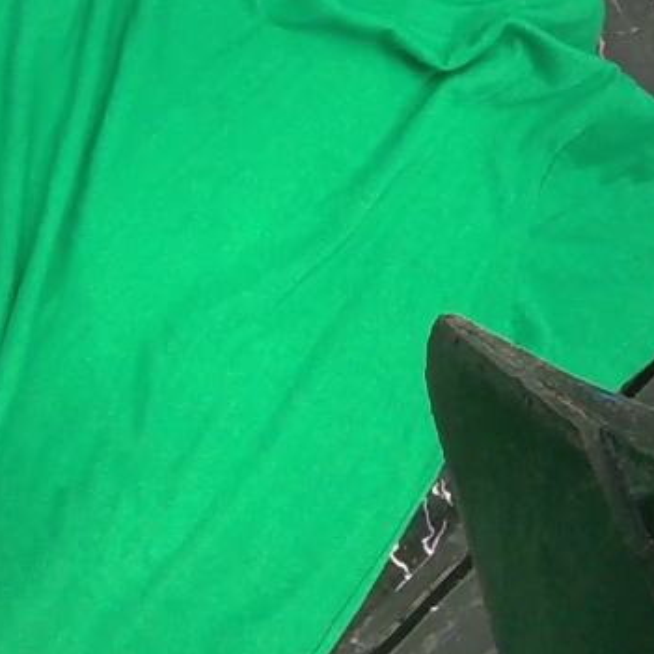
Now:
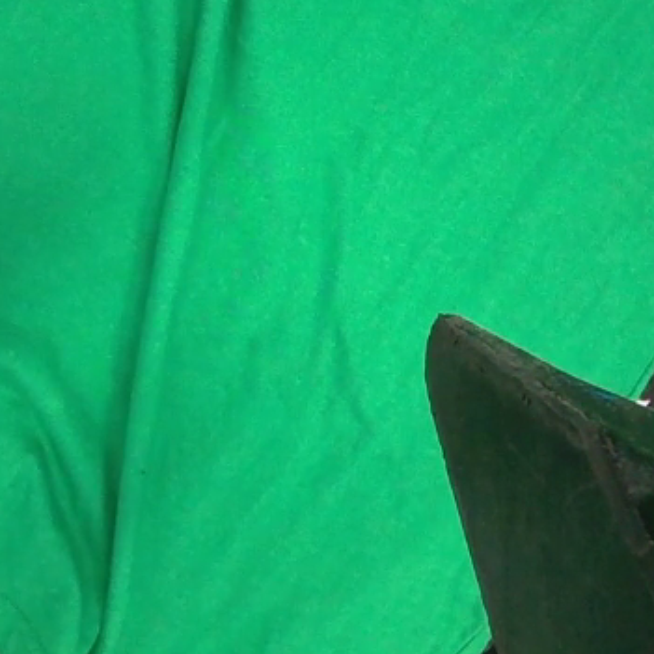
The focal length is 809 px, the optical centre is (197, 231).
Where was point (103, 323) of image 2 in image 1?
out of view
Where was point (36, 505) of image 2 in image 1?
out of view
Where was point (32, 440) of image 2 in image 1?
out of view
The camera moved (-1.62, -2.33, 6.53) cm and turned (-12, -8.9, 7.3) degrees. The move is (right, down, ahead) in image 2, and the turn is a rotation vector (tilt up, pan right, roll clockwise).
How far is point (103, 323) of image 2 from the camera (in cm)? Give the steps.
In image 1: out of view, so can't triangulate
Estimated depth ≈ 31.0 cm
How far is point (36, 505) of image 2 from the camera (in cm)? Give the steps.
In image 1: out of view, so can't triangulate
Estimated depth ≈ 31.2 cm
